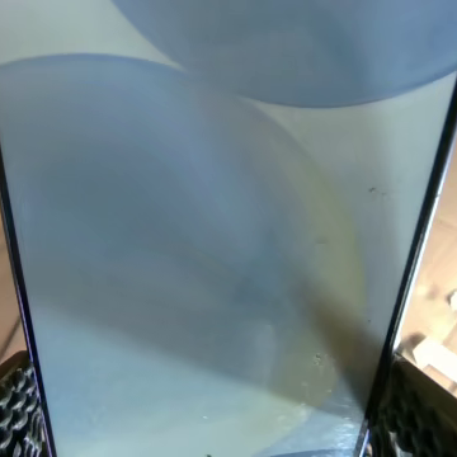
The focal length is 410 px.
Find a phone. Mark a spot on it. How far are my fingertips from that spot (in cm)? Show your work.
Where the fingertips would meet: pixel (186, 375), depth ~ 9.5 cm
Phone: pixel (221, 131), depth ~ 6.5 cm
Forward = object depth - fingertip depth = 6.5 - 9.5 = -3.0 cm
Right of the fingertips ~ 0.6 cm
Down from the fingertips ~ -4.9 cm
Distance = sqrt(forward**2 + right**2 + down**2) = sqrt((-3.0)**2 + 0.6**2 + (-4.9)**2) = 5.8 cm
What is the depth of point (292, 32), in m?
0.059
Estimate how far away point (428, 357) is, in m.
0.953
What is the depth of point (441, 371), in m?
0.954
